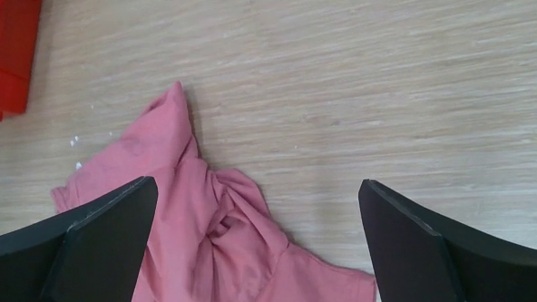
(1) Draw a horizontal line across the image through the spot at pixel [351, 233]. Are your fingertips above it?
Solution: Yes.
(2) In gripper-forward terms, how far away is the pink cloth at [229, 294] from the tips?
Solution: 3.9 cm.
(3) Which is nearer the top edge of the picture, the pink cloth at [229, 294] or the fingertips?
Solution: The fingertips.
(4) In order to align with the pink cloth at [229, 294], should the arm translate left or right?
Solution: Left.
